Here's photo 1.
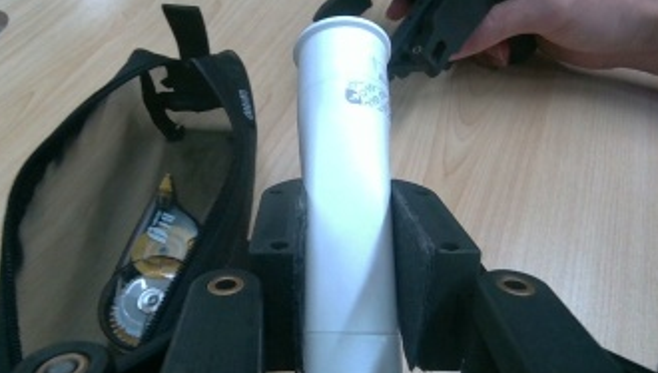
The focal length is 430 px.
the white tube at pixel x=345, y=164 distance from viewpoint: 4.0 in
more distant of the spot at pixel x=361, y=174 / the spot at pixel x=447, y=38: The spot at pixel x=447, y=38
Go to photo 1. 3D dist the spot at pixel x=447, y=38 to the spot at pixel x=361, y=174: 6.8 in
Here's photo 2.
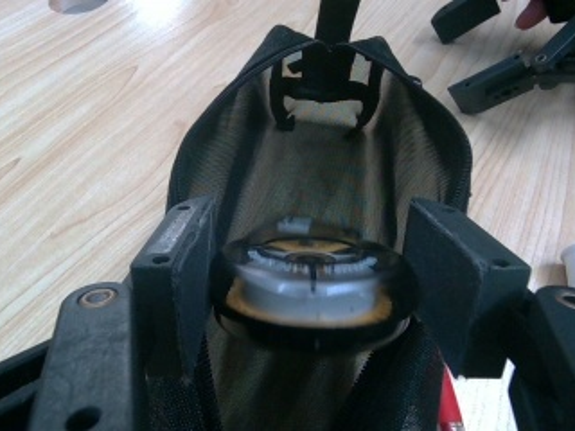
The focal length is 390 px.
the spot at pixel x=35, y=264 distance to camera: 7.1 in
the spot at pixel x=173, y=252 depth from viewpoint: 2.9 in
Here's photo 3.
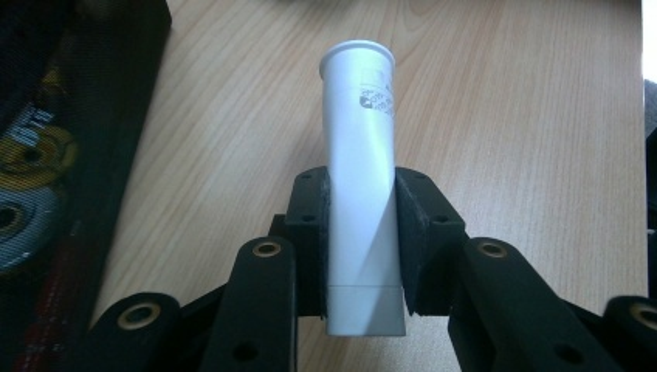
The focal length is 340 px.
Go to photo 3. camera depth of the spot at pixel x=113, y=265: 5.0 in
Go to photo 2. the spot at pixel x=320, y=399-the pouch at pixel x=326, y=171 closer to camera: The spot at pixel x=320, y=399
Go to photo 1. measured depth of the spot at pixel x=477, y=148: 10.8 in
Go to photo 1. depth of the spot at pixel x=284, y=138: 10.8 in
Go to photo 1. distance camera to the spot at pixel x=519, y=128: 11.2 in
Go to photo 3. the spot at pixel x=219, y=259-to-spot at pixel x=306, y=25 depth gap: 2.3 in
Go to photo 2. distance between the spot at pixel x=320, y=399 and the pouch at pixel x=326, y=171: 4.6 in
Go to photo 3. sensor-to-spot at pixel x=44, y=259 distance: 4.7 in
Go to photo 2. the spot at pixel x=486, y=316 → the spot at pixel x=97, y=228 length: 7.0 in
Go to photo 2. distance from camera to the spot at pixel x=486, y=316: 2.9 in
